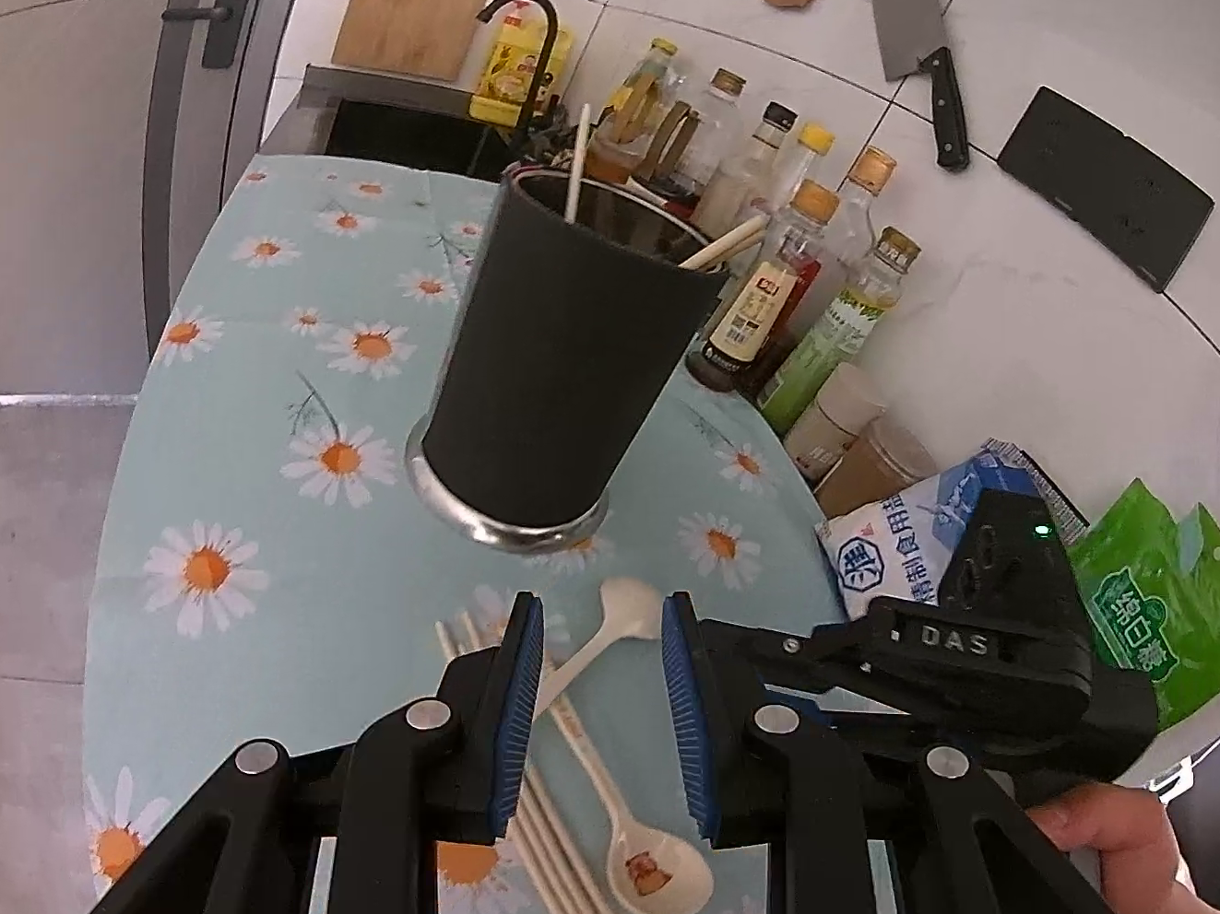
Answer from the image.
Q: Estimate depth: the white spoon at pixel <631, 603>. Answer in a sentence.
A: It's 0.276 metres away.
Q: How wide does the hand have to open to take the dark round holder? Answer in a sentence.
A: That'd be about 0.095 metres.
Q: What's the depth of the cutting board in this frame? Tell me briefly.
A: Looks like 0.769 metres.
Q: Based on this photo, what's the distance between the cutting board at pixel <390, 29> and the white spoon at pixel <631, 603>? Answer in a sentence.
A: That's roughly 1.096 metres.
Q: How far is the dark round holder from where the picture was taken? Answer in a sentence.
A: The dark round holder sits about 0.211 metres away.
